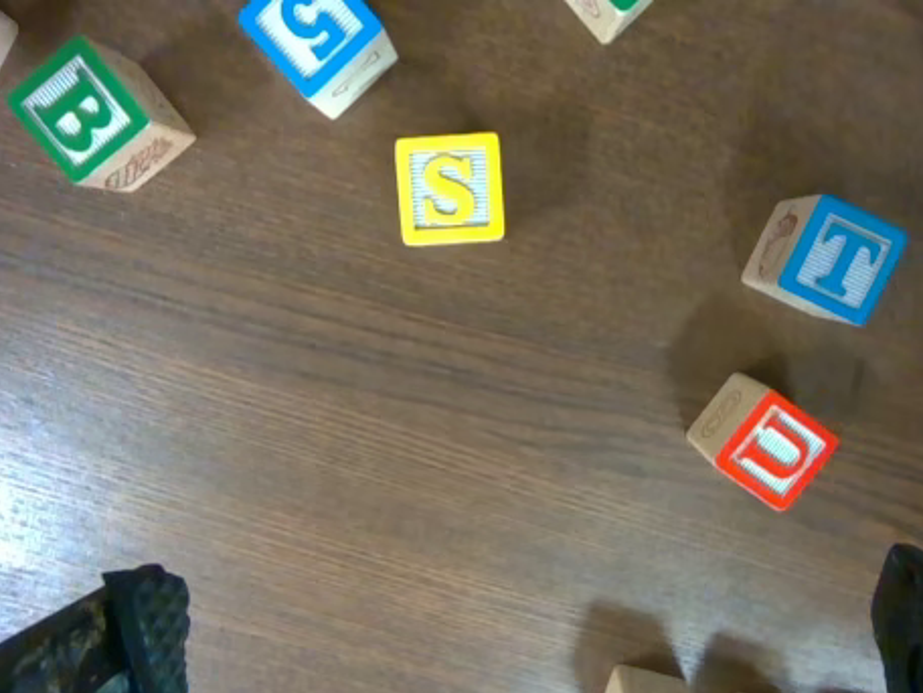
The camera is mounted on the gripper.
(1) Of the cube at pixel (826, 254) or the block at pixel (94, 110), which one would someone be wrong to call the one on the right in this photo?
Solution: the block
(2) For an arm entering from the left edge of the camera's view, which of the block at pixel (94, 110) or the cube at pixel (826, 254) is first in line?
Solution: the block
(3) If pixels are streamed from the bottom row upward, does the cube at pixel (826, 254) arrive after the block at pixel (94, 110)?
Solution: no
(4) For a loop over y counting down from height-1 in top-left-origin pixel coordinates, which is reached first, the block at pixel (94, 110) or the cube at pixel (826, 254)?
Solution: the cube
